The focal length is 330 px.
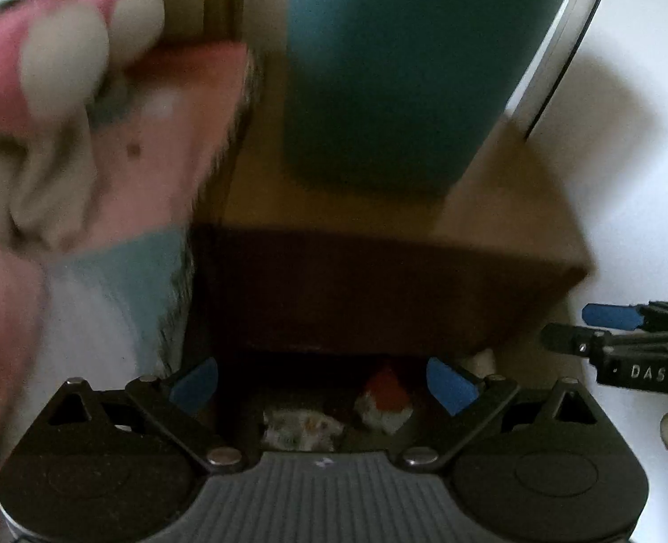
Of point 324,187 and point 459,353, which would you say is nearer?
point 324,187

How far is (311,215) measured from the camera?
0.941 feet

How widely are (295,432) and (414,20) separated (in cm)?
59.6

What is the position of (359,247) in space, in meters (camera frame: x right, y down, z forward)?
(0.023, -0.022, 0.307)

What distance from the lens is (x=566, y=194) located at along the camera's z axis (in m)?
0.45

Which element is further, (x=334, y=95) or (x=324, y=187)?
(x=324, y=187)

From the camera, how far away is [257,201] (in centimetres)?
28.5

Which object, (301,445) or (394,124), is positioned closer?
(394,124)

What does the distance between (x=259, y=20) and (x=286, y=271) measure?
418mm

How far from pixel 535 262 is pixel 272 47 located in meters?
0.50

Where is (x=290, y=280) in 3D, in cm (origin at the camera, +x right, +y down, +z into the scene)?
(-4.6, 1.0, 35.1)

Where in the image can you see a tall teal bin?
(398, 79)

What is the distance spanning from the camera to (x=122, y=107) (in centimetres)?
29.2

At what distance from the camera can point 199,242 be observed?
28.6 centimetres

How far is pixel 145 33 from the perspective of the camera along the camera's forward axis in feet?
0.80

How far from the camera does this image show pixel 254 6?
382 mm

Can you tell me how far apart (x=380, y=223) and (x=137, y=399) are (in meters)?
0.25

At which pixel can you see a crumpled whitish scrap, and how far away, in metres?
[302, 429], 0.541 metres

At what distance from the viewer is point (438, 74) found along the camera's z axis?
0.20 meters
